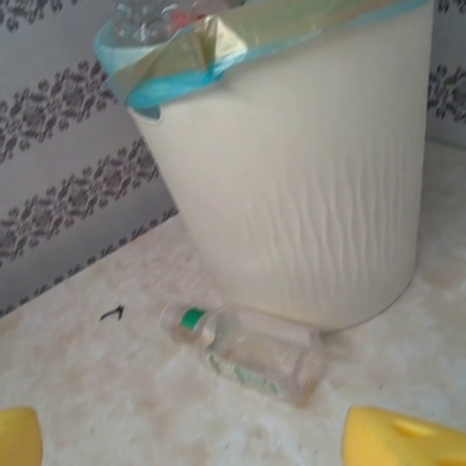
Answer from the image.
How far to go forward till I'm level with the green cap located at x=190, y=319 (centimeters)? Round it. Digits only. 31
